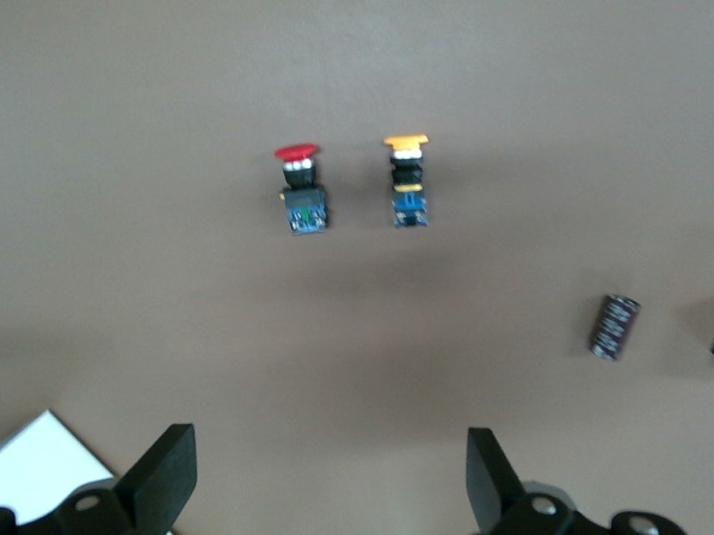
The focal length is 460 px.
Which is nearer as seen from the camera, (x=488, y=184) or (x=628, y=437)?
(x=488, y=184)

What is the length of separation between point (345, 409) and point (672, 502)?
417 millimetres

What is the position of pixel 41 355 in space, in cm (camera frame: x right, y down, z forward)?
(-35.2, 9.8, 51.7)

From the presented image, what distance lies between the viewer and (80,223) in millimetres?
467

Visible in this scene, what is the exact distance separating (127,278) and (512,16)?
1.463 ft

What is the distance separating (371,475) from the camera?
55.2 cm

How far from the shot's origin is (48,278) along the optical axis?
1.600ft

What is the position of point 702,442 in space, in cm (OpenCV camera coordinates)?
(39.9, 20.2, 51.9)

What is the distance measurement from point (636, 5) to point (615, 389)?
38.0 centimetres

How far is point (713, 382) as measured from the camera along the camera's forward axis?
49.4 cm

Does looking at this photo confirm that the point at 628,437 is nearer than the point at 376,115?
No

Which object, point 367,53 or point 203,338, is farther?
point 203,338

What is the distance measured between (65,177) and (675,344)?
2.123 feet

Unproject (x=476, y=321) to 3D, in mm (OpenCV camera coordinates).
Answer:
(126, 57, 483)

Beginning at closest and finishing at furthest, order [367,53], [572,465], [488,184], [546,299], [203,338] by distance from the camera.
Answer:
[367,53] < [488,184] < [546,299] < [203,338] < [572,465]

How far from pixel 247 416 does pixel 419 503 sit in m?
0.238

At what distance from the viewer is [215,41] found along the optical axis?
0.408 metres

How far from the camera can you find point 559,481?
545 millimetres

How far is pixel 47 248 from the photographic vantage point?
1.565 ft

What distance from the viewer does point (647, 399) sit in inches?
19.83

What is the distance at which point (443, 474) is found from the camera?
1.796 feet

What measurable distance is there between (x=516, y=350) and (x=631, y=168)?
21.1 centimetres

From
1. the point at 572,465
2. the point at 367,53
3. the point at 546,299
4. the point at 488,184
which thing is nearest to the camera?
the point at 367,53
